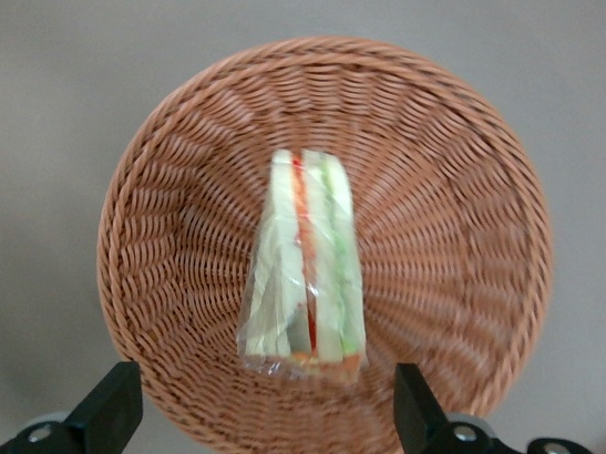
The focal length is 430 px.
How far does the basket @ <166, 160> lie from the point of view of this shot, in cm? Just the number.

28.6

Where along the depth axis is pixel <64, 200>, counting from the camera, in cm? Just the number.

33.6

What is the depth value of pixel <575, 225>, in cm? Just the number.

31.6

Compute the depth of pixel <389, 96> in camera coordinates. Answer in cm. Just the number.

27.9

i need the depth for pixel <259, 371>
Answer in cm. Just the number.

33.0

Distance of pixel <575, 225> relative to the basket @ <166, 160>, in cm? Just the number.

29.7

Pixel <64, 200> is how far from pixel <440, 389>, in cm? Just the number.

31.7

